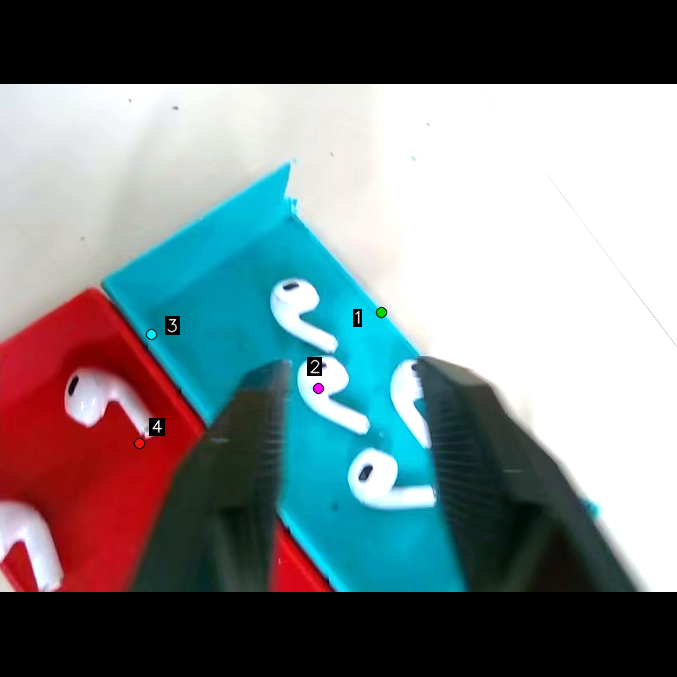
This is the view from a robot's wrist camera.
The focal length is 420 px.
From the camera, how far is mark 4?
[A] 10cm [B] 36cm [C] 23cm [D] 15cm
[D] 15cm
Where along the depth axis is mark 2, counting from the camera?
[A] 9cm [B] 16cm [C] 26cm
[B] 16cm
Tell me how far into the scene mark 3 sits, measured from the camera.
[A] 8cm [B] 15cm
[B] 15cm
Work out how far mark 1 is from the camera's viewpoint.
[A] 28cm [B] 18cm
[B] 18cm
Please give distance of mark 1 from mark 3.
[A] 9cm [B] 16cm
[A] 9cm
